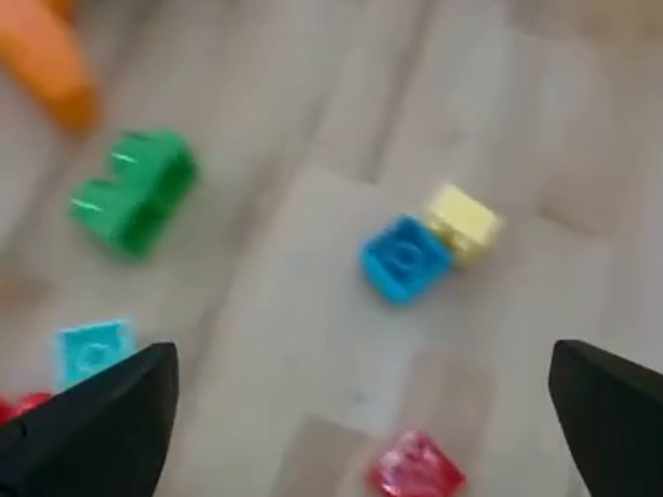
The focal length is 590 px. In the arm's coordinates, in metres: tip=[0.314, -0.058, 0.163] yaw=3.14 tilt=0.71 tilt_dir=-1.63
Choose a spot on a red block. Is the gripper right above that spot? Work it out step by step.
Red block: pixel (414, 472)
Going straight down, the gripper lands at: (321, 434)
Offset right in the image ≈ 0.040 m
Offset up in the image ≈ -0.017 m
Image right, in the arm's axes = (cos(yaw), sin(yaw)) = (cos(3.14), sin(3.14)) = (-1.000, 0.002)
Image up, in the arm's axes = (-sin(yaw), cos(yaw)) = (-0.002, -1.000)
Move = offset right × image right + offset up × image up = 0.040 × (-1.000, 0.002) + (-0.017) × (-0.002, -1.000) = (-0.040, 0.017) m
Goal = tip + move = (0.314, -0.058) + (-0.040, 0.017) = (0.274, -0.041) m
Length of the move = √((-0.040)² + 0.017²) = 0.043 m
Lined up (within 0.02 m)? 0.043 ≥ 0.02, so no
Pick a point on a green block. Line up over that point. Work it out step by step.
Green block: pixel (134, 192)
Going straight down, the gripper lands at: (321, 434)
Offset right in the image ≈ -0.091 m
Offset up in the image ≈ 0.111 m
Image right, in the arm's axes = (cos(yaw), sin(yaw)) = (cos(3.14), sin(3.14)) = (-1.000, 0.002)
Image up, in the arm's axes = (-sin(yaw), cos(yaw)) = (-0.002, -1.000)
Move = offset right × image right + offset up × image up = -0.091 × (-1.000, 0.002) + 0.111 × (-0.002, -1.000) = (0.091, -0.111) m
Goal = tip + move = (0.314, -0.058) + (0.091, -0.111) = (0.405, -0.169) m
Length of the move = √(0.091² + (-0.111)²) = 0.144 m
Already lined up (within 0.02 m)? 0.144 ≥ 0.02, so no
